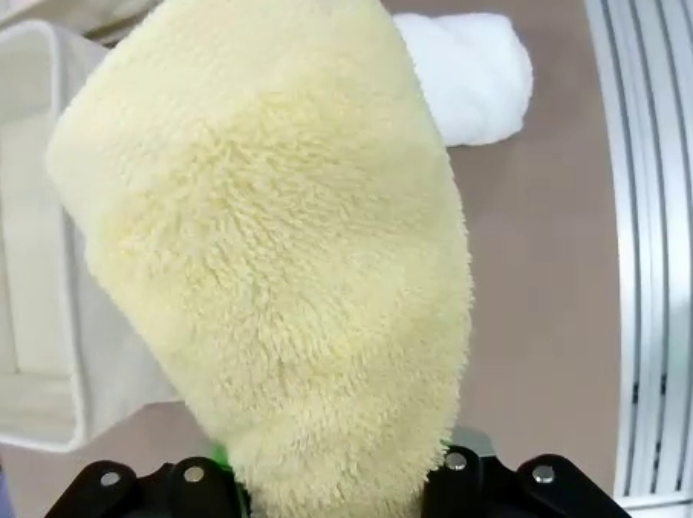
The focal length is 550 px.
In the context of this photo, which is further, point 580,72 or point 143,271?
point 580,72

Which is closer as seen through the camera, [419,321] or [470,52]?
[419,321]

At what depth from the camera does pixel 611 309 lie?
35.3 cm

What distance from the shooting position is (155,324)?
3.75 inches

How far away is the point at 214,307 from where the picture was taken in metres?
0.093

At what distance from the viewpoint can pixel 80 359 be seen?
30.4cm

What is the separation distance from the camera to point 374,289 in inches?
3.79

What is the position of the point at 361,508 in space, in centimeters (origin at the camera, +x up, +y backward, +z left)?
(-5.2, -10.8, -0.3)

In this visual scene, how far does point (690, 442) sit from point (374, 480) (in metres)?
0.517

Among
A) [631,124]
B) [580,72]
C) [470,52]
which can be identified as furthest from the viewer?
[631,124]

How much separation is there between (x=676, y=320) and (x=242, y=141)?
1.703ft

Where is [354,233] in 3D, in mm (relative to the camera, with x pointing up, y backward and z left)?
(4, -93, -1)

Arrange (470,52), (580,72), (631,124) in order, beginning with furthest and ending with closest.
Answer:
(631,124)
(580,72)
(470,52)

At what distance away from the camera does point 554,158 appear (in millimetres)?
358

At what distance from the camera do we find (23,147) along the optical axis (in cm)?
46.1

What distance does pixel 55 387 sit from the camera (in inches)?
17.62

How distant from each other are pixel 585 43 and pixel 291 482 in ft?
1.185

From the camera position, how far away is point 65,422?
354 mm

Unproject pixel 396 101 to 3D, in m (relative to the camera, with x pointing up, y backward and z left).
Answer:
(0.027, -0.092, -0.009)

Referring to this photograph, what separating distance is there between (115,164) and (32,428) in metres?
0.344

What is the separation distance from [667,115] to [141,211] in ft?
1.741

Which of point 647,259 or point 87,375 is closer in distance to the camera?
point 87,375
